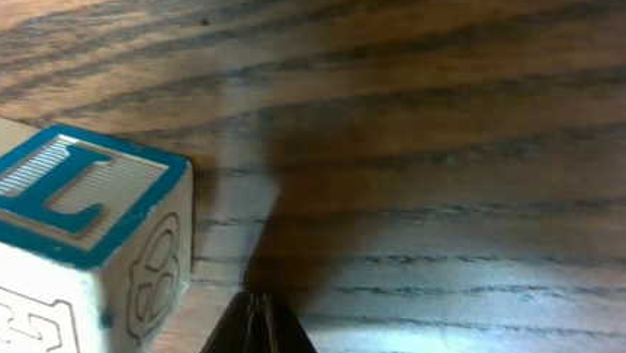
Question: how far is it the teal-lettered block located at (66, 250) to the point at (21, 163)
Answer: 2.3 centimetres.

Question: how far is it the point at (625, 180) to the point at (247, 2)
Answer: 5.7 centimetres.

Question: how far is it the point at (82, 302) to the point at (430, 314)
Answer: 5.9 centimetres.

